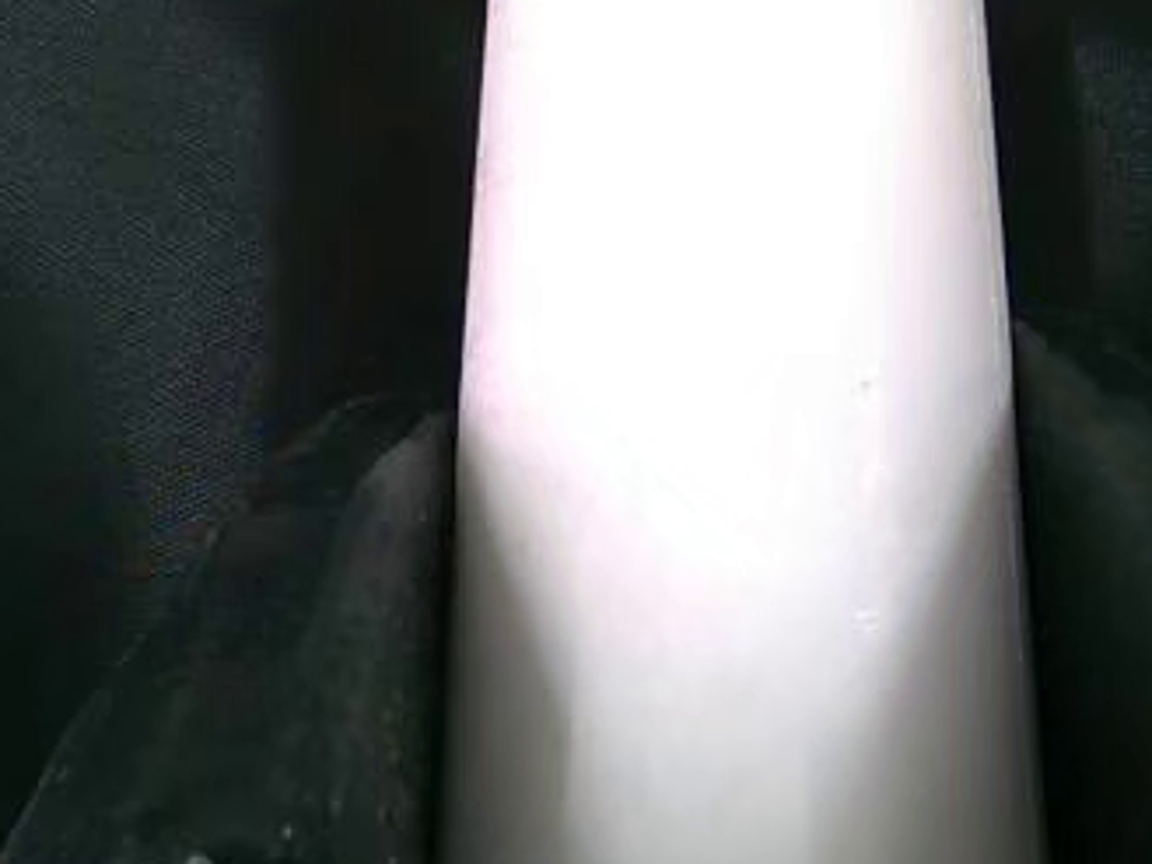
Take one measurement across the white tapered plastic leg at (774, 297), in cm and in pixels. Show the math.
Real span ≈ 3.4 cm
Edges: (470, 297), (1003, 297)
Span in the image = 1003 − 470 = 533 px
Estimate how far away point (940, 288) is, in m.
0.086
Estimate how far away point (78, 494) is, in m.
0.111
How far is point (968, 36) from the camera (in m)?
0.098
